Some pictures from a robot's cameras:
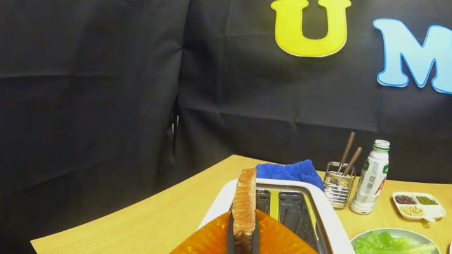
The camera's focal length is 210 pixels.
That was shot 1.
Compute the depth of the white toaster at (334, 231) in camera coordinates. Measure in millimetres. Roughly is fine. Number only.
122

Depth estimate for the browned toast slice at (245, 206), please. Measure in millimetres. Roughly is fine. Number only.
131

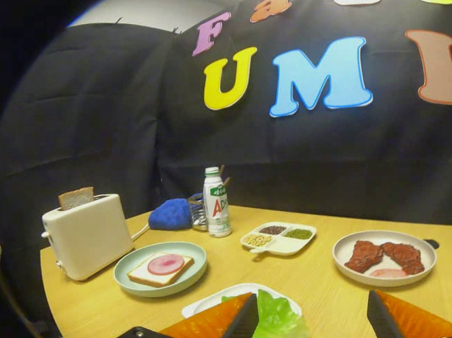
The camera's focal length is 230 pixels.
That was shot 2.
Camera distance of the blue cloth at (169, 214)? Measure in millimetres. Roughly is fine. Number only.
717

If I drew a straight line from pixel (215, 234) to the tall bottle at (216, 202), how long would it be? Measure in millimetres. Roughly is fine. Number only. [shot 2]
98

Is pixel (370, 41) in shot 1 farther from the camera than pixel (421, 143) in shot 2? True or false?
True.

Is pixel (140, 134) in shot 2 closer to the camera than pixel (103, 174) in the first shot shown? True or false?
False.

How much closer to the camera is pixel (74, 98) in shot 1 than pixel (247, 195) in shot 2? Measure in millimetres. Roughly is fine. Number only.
267

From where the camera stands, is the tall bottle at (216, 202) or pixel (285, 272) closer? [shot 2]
pixel (285, 272)

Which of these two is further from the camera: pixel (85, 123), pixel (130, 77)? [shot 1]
pixel (130, 77)

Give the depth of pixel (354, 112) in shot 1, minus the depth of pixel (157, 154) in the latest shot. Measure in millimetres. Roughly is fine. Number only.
-769

